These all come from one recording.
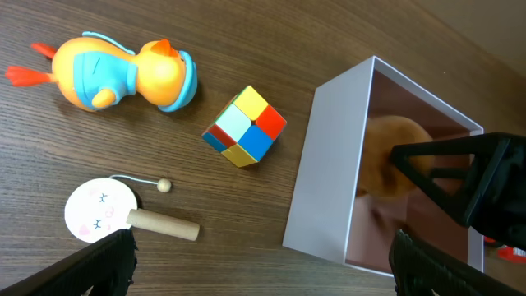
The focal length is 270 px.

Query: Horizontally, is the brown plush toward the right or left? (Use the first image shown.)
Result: right
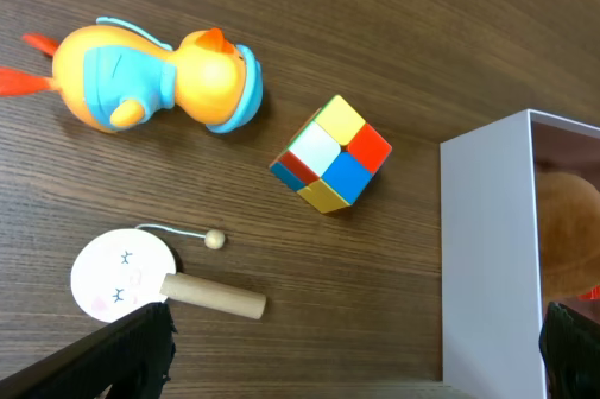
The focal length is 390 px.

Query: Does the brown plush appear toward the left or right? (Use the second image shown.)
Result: right
